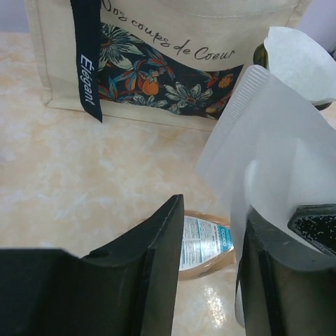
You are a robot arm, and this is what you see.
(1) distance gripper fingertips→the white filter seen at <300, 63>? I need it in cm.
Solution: 21.5 cm
